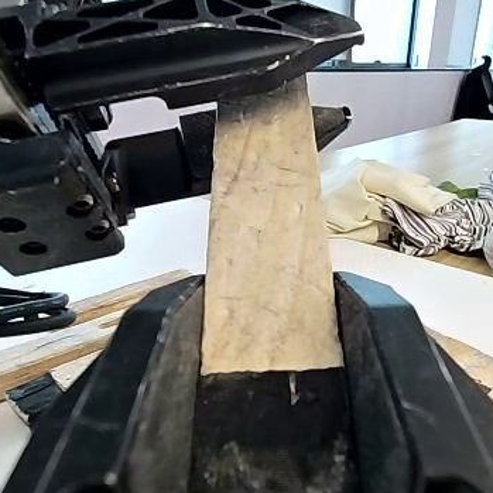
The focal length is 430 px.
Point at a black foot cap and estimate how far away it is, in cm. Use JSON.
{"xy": [273, 440], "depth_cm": 7.8}
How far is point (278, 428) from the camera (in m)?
0.079
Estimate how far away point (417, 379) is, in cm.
6.2
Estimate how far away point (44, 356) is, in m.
0.294
